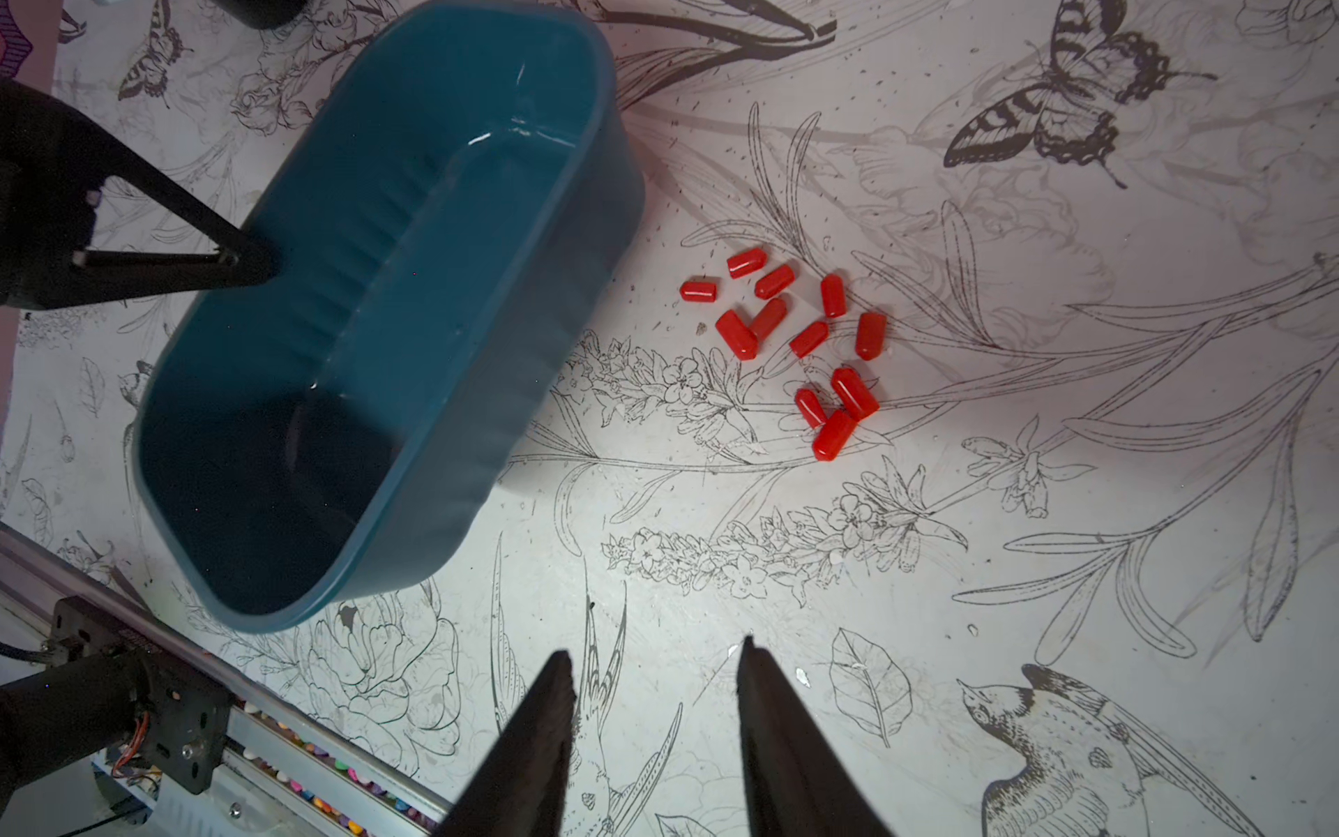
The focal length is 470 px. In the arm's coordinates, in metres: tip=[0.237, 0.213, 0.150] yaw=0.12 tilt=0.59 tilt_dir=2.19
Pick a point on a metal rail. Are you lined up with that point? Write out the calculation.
Metal rail: pixel (239, 724)
Going straight down, the gripper lands at: (748, 535)
Offset right in the picture ≈ -0.359 m
Offset up in the picture ≈ -0.151 m
Picture right, in the arm's axes = (cos(yaw), sin(yaw)) = (cos(0.12), sin(0.12)) = (0.993, 0.120)
Picture up, in the arm's axes = (-sin(yaw), cos(yaw)) = (-0.120, 0.993)
Move = offset right × picture right + offset up × picture up = -0.359 × (0.993, 0.120) + (-0.151) × (-0.120, 0.993) = (-0.338, -0.193) m
Target = tip + move = (0.237, 0.213) + (-0.338, -0.193) = (-0.101, 0.020) m
Length of the move = √((-0.338)² + (-0.193)²) = 0.389 m
Lined up (within 0.02 m)? 0.389 ≥ 0.02, so no
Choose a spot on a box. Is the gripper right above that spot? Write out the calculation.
Box: pixel (405, 290)
Going straight down, the gripper lands at: (748, 535)
Offset right in the picture ≈ -0.186 m
Offset up in the picture ≈ 0.118 m
Picture right, in the arm's axes = (cos(yaw), sin(yaw)) = (cos(0.12), sin(0.12)) = (0.993, 0.120)
Picture up, in the arm's axes = (-sin(yaw), cos(yaw)) = (-0.120, 0.993)
Move = offset right × picture right + offset up × picture up = -0.186 × (0.993, 0.120) + 0.118 × (-0.120, 0.993) = (-0.199, 0.095) m
Target = tip + move = (0.237, 0.213) + (-0.199, 0.095) = (0.038, 0.308) m
Length of the move = √((-0.199)² + 0.095²) = 0.221 m
Lined up (within 0.02 m)? 0.221 ≥ 0.02, so no
